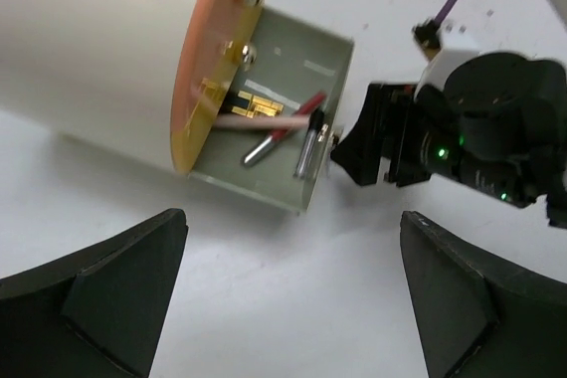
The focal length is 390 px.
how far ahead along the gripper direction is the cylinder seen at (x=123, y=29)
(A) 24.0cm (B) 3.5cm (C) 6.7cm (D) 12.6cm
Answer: D
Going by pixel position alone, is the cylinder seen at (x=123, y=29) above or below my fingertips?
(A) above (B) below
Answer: A
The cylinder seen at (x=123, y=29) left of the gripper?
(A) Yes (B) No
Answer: A
